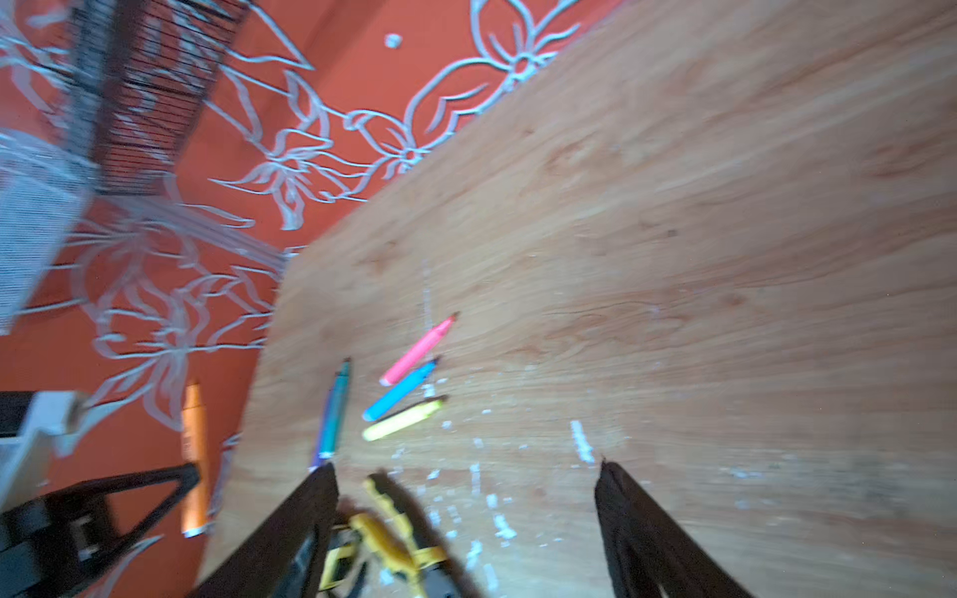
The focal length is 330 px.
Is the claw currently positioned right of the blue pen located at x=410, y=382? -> Yes.
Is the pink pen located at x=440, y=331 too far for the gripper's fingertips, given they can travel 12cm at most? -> Yes.
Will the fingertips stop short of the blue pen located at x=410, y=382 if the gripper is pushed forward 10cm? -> Yes.
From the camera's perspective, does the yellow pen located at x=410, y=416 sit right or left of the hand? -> left
